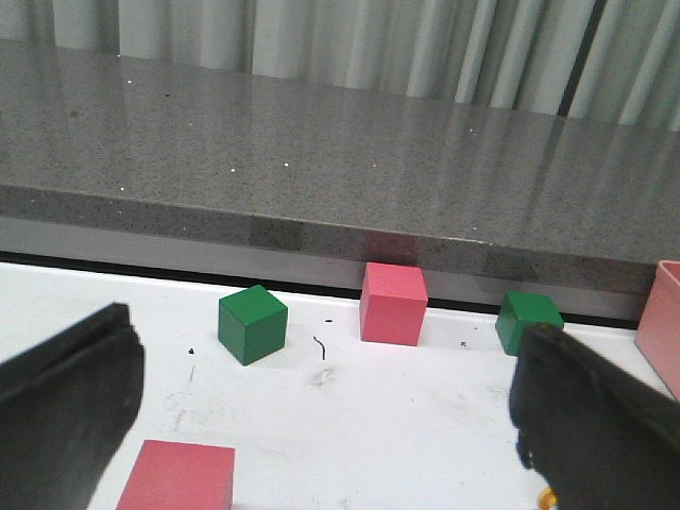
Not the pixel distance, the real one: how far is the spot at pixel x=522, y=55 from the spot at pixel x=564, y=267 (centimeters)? 66.6 cm.
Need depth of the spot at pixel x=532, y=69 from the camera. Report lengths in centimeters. 112.1 cm.
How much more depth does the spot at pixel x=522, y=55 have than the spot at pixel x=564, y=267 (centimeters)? 51.3 cm.
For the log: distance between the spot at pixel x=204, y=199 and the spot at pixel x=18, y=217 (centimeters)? 19.7 cm.
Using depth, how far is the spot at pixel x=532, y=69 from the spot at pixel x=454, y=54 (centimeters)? 17.3 cm.
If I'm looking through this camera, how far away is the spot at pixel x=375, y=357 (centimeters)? 52.3 cm.
